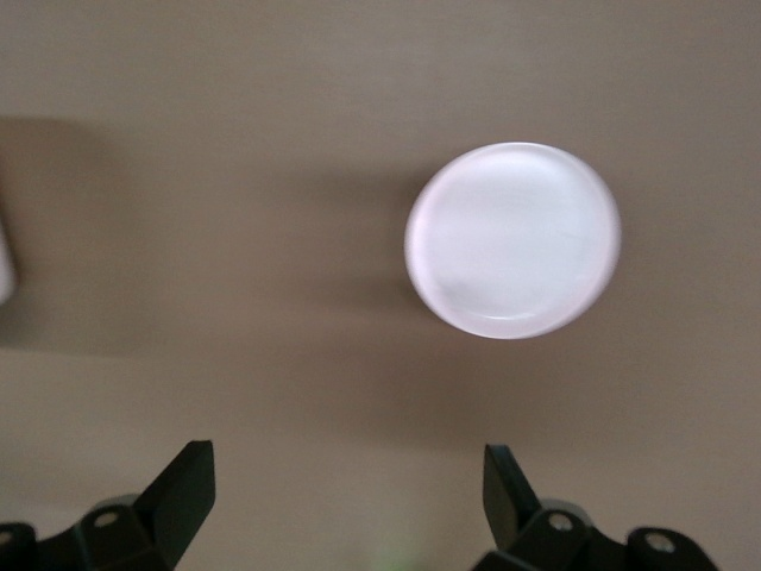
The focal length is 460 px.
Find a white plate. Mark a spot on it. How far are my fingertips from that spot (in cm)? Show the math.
Where the fingertips would meet: at (353, 455), depth ≈ 16.4 cm
White plate: at (511, 244), depth ≈ 43.5 cm
Ahead = object depth − fingertip depth = 43.5 − 16.4 = 27.1 cm
Right of the fingertips ≈ 13.2 cm
Down from the fingertips ≈ -10.0 cm
Total distance = √(ahead² + right² + down²) = √(27.1² + 13.2² + (-10.0)²) = 31.8 cm
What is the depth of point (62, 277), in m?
0.498
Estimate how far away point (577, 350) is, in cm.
46.5
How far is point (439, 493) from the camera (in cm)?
54.3
